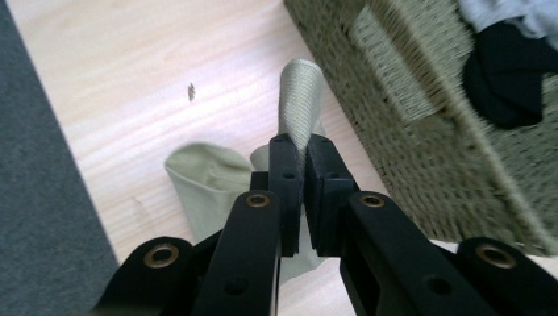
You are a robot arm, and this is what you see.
depth reading for pixel <248, 94> (mm): 260
distance camera to pixel <371, 157> (mm): 254
pixel <328, 238> depth (from camera) (mm): 88
lens-to-pixel <465, 92> distance (mm): 272
pixel <465, 175> depth estimate (mm): 161
pixel <433, 59> camera depth (mm): 149
depth to pixel <70, 287> (mm): 818
